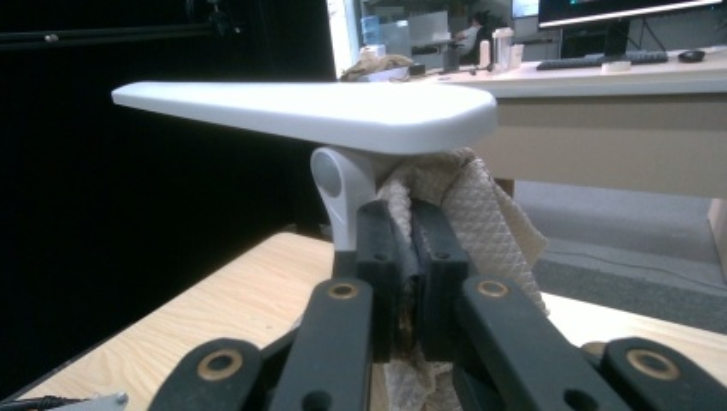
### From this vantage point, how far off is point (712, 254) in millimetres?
Around 1482 millimeters.

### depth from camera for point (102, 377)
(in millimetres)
437 millimeters.

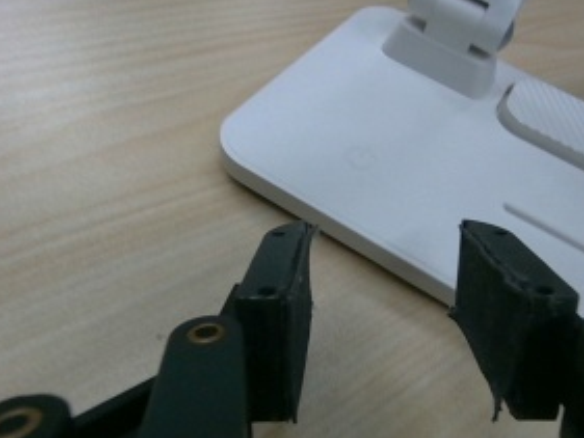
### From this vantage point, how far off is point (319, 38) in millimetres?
Around 215 millimeters.

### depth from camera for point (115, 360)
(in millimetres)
113 millimeters.

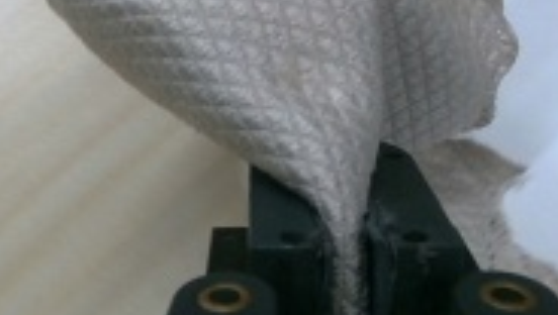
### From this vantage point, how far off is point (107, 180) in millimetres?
Around 167 millimeters.

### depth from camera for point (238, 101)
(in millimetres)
90 millimeters.

